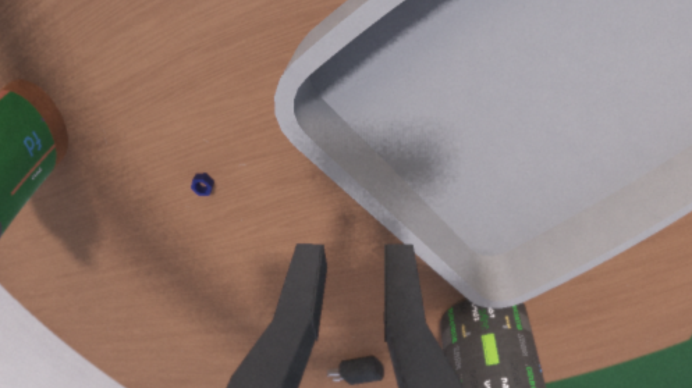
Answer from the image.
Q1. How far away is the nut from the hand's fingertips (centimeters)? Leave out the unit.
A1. 15.1

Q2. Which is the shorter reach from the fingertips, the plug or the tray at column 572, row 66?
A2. tray

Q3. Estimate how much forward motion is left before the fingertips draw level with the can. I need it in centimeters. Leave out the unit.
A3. 3.6

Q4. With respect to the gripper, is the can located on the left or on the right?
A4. right

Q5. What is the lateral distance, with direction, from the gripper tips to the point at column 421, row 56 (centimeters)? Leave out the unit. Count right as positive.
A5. +2.6

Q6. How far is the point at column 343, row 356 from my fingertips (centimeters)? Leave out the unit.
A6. 28.4

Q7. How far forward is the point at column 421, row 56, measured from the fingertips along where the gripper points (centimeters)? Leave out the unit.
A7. 9.7

